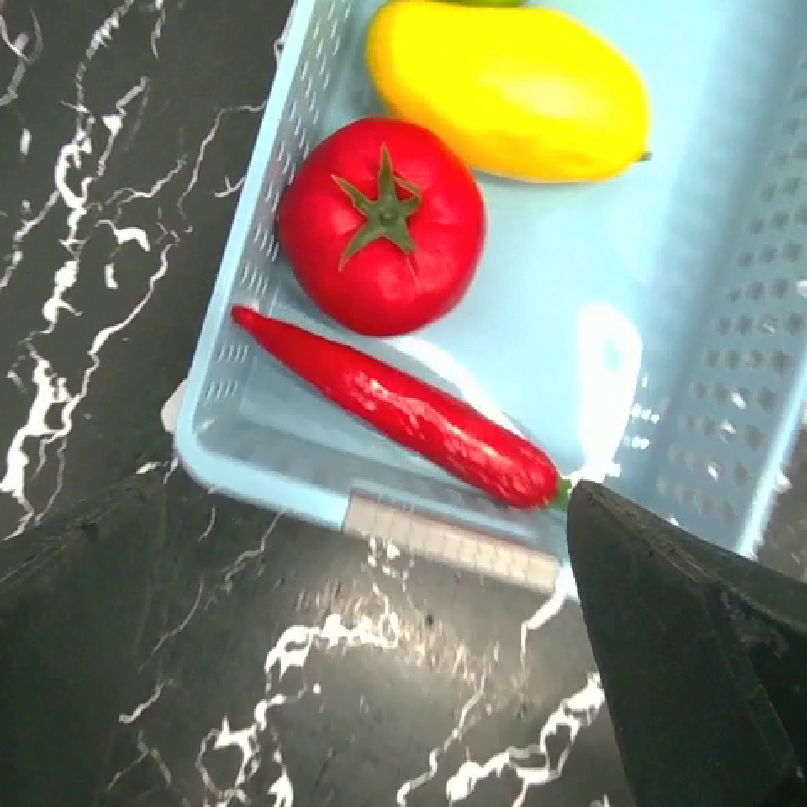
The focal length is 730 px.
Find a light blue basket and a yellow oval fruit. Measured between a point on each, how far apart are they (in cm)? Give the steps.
Light blue basket: pixel (767, 269), depth ≈ 29.1 cm
Yellow oval fruit: pixel (510, 89), depth ≈ 27.8 cm
Offset in the image plane ≈ 12.5 cm
Depth offset = 29.1 - 27.8 = 1.3 cm
Straight-line distance = √(offset in the image plane² + depth offset²) = √(12.5² + 1.3²) = 12.6 cm
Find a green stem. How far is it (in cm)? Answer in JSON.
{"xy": [380, 224], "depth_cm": 26.2}
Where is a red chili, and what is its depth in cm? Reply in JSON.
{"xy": [400, 409], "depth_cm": 30.2}
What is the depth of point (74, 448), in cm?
33.0
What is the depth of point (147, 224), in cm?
32.3
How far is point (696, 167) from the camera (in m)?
0.330
